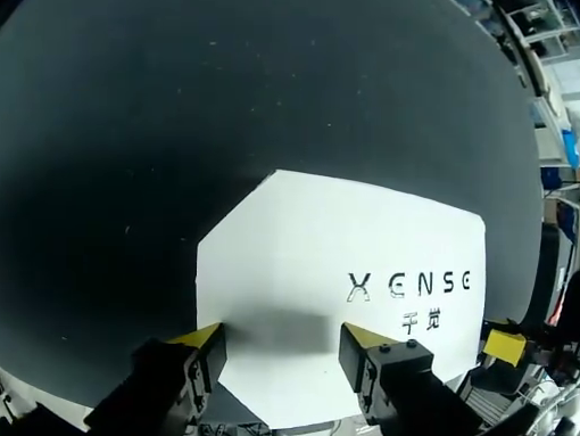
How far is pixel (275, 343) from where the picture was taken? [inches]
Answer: 4.4 inches
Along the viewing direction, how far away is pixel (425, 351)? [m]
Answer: 0.066 meters
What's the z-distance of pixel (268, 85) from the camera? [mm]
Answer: 157 millimeters
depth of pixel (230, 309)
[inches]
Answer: 4.5 inches
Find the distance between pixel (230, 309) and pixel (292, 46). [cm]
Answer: 19.9 centimeters
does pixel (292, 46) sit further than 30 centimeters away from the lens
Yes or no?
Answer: no
